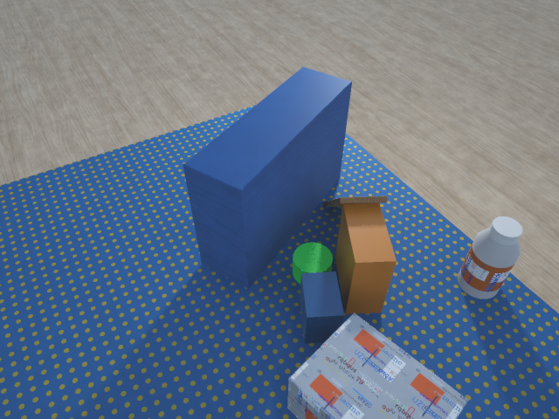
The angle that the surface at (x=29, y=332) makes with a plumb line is 90°.
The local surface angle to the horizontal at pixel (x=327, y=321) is 90°.
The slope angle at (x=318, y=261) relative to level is 0°.
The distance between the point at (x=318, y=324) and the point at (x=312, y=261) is 4 inches.
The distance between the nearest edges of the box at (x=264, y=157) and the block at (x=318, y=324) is 2 inches.
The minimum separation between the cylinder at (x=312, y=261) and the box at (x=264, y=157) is 1 inch.
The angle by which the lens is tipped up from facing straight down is 45°.
